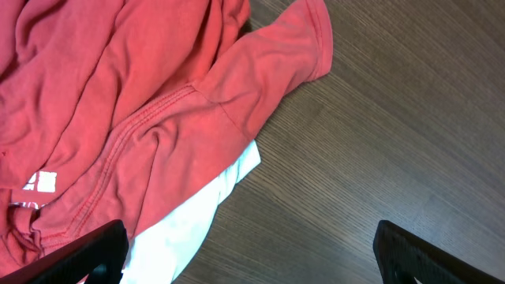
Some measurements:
<question>on the wrist cam picture how far up or down is the red garment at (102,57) from where the fingers aim
Report lengths in cm. Answer in a sentence.</question>
<answer>I'd say 4.8 cm up.</answer>
<question>How long is a straight line from the fingertips to the sleeve at (278,58)? Report lengths in cm. Tell me briefly.</question>
<answer>Around 15.0 cm to the sleeve at (278,58).</answer>
<question>side-to-side offset of the red garment from fingertips
Report lengths in cm. Tell me briefly.</question>
<answer>10.0 cm left, approximately.</answer>
<question>How much more forward travel do the fingers need to be level with the red garment? Report lengths in cm. Tell me briefly.</question>
<answer>Estimated 10.7 cm.</answer>
